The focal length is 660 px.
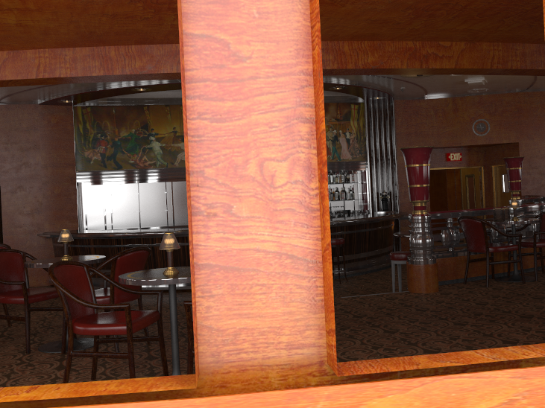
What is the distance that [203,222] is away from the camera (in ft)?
7.03

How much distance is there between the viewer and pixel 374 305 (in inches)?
263

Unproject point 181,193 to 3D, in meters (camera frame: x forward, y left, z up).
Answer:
(14.16, 1.93, 0.22)

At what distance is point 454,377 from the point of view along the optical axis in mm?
2009

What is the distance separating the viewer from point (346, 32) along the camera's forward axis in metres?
4.44

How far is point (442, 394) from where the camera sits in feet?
6.58

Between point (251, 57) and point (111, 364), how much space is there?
132 inches

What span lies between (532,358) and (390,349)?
2.61 meters

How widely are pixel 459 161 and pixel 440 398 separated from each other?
14.2 meters

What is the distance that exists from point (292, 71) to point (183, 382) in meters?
1.05

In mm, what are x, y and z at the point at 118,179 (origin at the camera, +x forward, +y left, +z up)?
(13654, 3157, 499)

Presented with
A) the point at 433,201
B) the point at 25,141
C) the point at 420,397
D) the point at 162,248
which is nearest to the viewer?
the point at 420,397

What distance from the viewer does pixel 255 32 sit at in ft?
7.05

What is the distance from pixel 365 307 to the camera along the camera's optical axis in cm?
661

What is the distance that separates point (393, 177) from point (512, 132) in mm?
2802

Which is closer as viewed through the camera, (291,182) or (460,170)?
(291,182)

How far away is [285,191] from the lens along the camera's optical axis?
2.16 m

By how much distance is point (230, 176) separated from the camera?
2148mm

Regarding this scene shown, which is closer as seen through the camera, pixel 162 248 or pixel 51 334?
pixel 162 248

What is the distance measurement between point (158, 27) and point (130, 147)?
388 inches

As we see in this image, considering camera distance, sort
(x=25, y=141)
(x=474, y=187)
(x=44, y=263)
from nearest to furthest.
(x=44, y=263) < (x=25, y=141) < (x=474, y=187)

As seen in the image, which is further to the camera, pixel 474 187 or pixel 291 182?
pixel 474 187

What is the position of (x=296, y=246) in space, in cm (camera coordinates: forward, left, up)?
(217, -8, -14)
